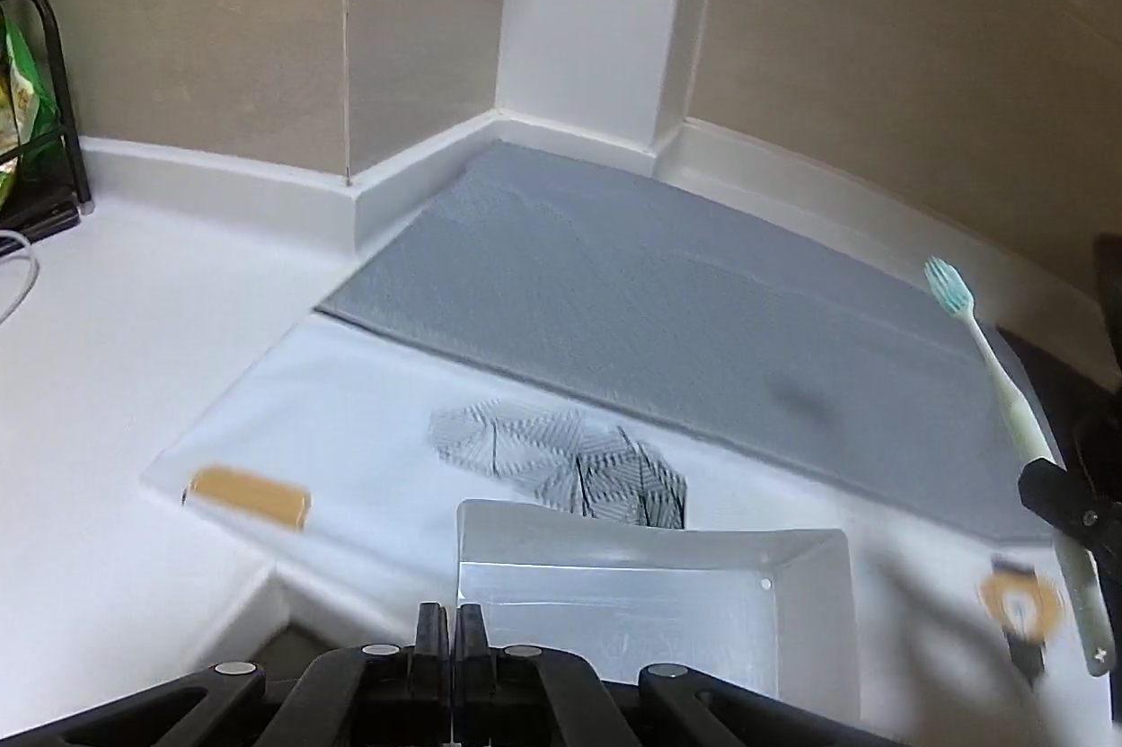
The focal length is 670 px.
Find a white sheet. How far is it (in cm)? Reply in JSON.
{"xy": [360, 434], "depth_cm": 31.9}
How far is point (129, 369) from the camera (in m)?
0.366
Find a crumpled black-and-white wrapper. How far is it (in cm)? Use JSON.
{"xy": [558, 456], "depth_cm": 32.0}
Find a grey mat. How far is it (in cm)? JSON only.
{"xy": [648, 290], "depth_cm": 43.7}
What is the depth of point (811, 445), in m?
0.347
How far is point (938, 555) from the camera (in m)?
0.296
